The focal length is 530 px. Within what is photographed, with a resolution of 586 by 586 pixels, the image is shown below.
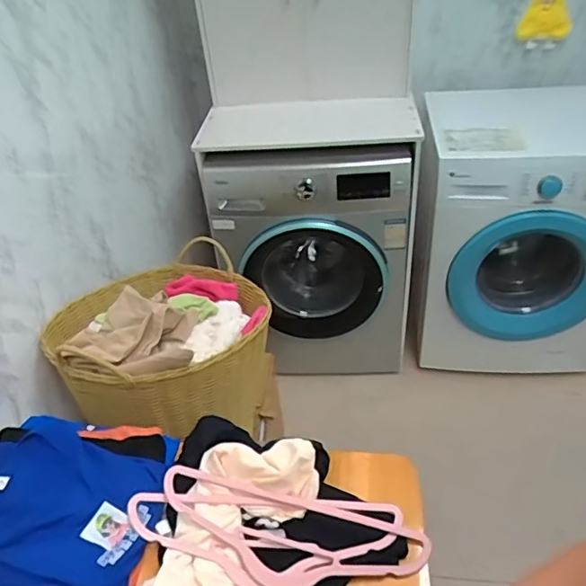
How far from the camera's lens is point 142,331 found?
999mm

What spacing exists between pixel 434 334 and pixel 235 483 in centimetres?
124.6

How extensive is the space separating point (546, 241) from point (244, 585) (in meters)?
1.796

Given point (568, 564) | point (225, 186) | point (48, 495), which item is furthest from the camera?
point (225, 186)

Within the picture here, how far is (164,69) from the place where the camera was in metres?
1.774

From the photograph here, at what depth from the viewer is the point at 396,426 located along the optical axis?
2.108 m

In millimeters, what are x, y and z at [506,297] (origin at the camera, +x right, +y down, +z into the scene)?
(742, 17, 1844)

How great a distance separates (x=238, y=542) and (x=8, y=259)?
2.211 feet

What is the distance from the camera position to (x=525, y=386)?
2.007 m

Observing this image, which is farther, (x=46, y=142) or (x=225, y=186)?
(x=225, y=186)

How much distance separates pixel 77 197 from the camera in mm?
1245

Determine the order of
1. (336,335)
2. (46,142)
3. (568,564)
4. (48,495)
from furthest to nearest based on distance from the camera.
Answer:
(336,335) > (46,142) > (48,495) > (568,564)

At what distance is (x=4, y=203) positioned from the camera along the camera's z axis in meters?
1.003

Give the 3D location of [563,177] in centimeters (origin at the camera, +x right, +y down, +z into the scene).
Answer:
(79.7, -34.0, 156.1)

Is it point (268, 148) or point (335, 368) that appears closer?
point (268, 148)

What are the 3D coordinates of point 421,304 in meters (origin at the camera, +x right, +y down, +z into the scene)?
(0.438, 0.038, 1.816)

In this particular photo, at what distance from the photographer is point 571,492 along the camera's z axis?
82.67 inches

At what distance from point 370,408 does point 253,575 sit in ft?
4.551

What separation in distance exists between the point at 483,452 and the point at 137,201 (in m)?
1.627

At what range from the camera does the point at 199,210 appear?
2.138 meters

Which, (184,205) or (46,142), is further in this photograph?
(184,205)

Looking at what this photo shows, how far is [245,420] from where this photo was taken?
4.586ft

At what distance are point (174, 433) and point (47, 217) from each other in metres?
0.534
